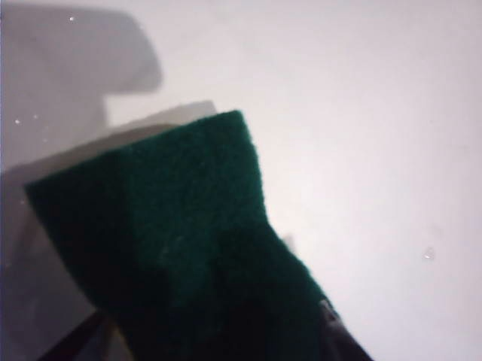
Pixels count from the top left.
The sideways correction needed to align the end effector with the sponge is 1.9 centimeters to the left.
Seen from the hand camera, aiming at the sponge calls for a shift up.
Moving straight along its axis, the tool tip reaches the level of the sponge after 2.1 centimeters.
